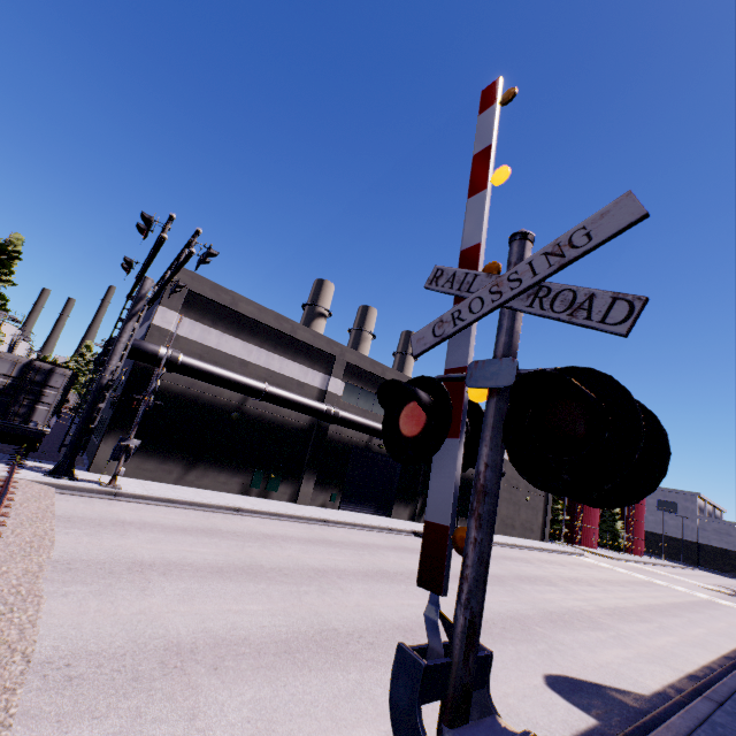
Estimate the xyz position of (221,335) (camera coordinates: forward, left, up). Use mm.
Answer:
(21016, 8373, 1872)

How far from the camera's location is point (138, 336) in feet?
78.6

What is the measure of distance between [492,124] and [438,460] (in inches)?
143

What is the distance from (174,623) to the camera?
6328 mm

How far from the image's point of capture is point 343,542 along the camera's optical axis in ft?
54.0

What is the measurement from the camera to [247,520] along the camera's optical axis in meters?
16.1

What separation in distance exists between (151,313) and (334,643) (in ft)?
72.4

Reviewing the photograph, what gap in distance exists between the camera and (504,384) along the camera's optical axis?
2.62 meters

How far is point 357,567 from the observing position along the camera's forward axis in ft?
42.0

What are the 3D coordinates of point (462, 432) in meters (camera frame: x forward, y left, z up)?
(2.95, -0.76, -0.52)

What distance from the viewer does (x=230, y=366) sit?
69.6 feet

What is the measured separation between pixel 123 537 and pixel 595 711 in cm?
1149

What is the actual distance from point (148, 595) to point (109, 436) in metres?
12.9

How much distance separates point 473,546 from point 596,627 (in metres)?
14.6

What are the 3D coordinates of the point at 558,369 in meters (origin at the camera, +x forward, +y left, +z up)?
(2.28, -1.18, -0.01)

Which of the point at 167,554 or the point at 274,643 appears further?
the point at 167,554

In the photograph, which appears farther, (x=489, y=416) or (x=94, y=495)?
(x=94, y=495)

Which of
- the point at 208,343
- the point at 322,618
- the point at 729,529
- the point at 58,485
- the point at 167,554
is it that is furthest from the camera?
the point at 729,529

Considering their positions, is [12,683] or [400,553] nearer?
[12,683]

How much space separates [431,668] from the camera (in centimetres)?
219

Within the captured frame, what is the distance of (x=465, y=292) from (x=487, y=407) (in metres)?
1.11

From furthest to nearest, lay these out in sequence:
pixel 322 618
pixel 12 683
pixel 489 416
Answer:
pixel 322 618, pixel 12 683, pixel 489 416

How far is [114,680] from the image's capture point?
15.3 ft
